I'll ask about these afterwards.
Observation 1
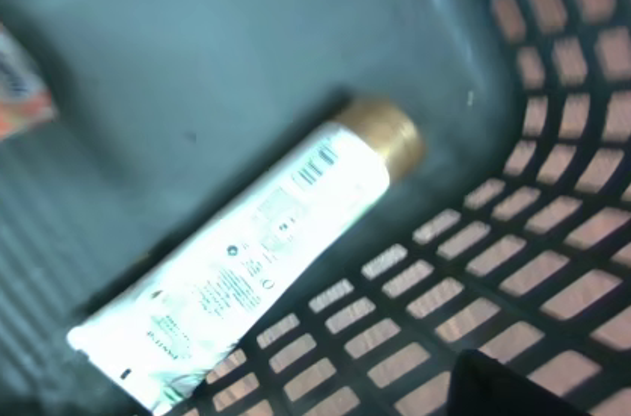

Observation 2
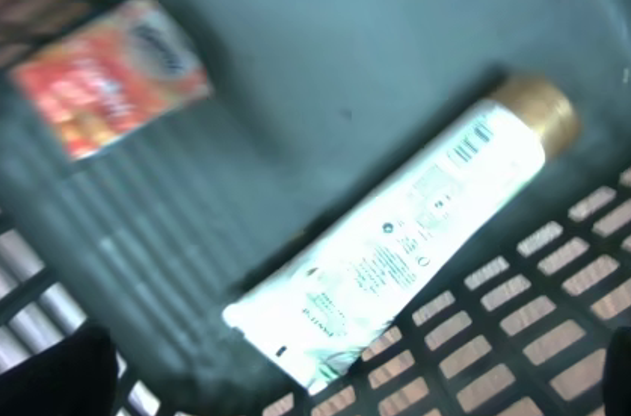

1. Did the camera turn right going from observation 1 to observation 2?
no
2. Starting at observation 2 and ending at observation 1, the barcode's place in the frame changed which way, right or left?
left
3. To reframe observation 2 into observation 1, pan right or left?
right
